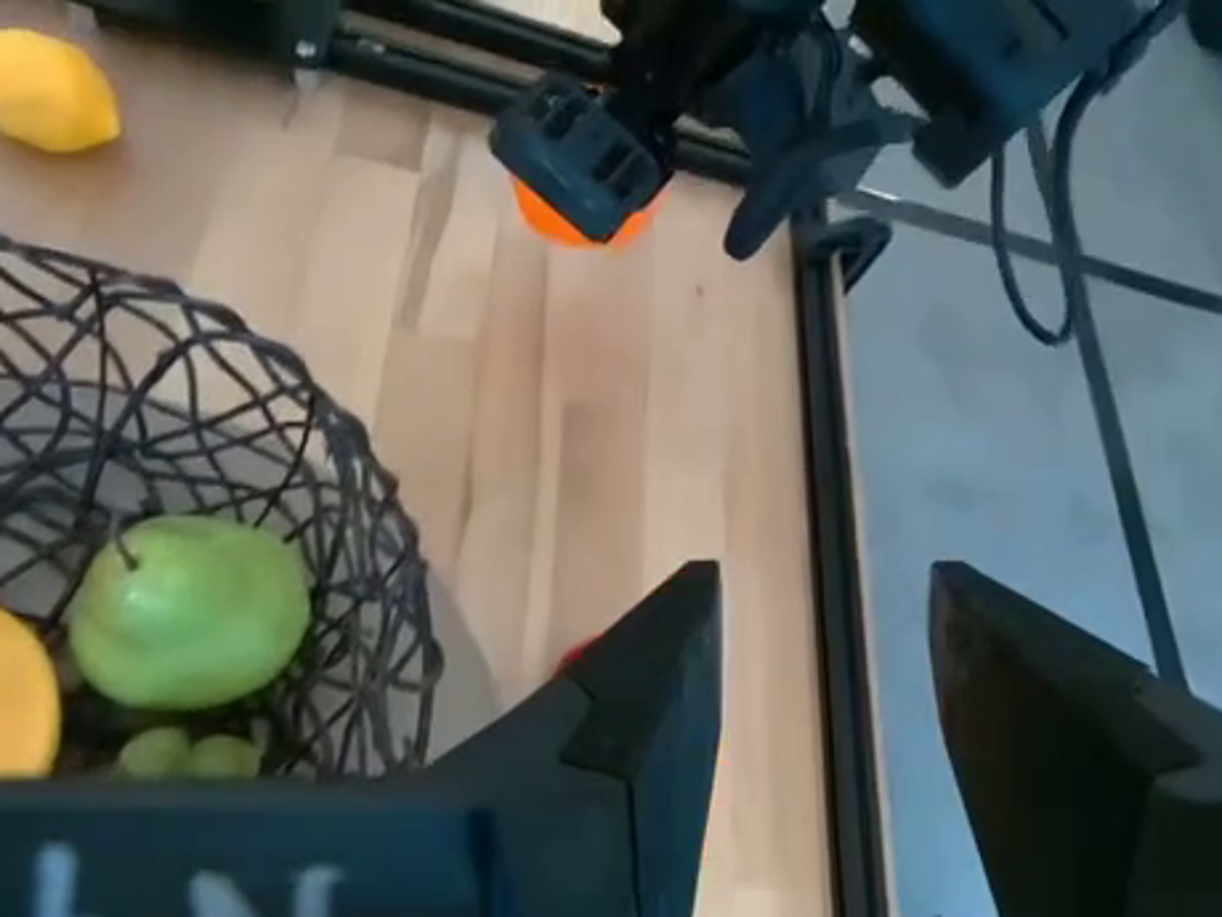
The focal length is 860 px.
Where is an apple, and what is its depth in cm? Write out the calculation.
Pixel: (189, 610)
Edges: (188, 516), (188, 708)
Apparent span = 708 − 516 = 192 px
Actual span ≈ 7.0 cm
Distance = focal length × actual span / apparent span = 860 × 7.0 / 192 = 31.4 cm
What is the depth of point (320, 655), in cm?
35.5
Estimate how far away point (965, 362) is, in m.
1.751
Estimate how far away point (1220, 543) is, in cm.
184.6
